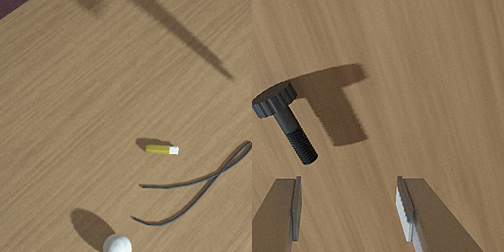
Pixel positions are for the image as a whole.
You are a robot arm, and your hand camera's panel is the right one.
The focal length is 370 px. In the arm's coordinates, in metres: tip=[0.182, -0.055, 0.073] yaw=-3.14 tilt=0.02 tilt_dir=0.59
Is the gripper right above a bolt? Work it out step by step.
Bolt: pixel (285, 118)
Spot straight below the gripper: (342, 92)
Error right in the picture ≈ -0.030 m
Error up in the picture ≈ -0.009 m
Picture right, in the arm's axes = (cos(yaw), sin(yaw)) = (cos(-3.14), sin(-3.14)) = (-1.000, -0.002)
Picture up, in the arm's axes = (-sin(yaw), cos(yaw)) = (0.002, -1.000)
Move = error right × picture right + error up × picture up = -0.030 × (-1.000, -0.002) + (-0.009) × (0.002, -1.000) = (0.030, 0.009) m
Goal = tip + move = (0.182, -0.055) + (0.030, 0.009) = (0.212, -0.046) m
Distance to move = √(0.030² + 0.009²) = 0.031 m
Lined up (within 0.02 m)? 0.031 ≥ 0.02, so no
